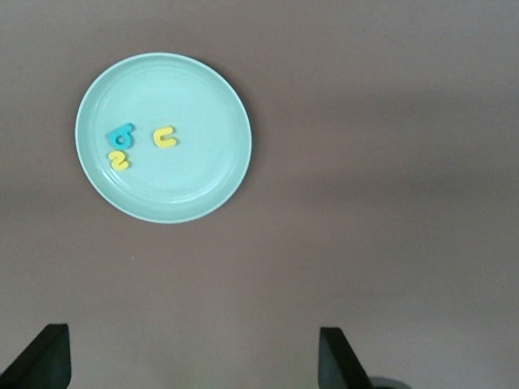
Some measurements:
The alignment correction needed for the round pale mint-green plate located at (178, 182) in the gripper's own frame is two inches to the left and one inch up.
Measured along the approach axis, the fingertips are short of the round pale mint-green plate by fourteen inches.
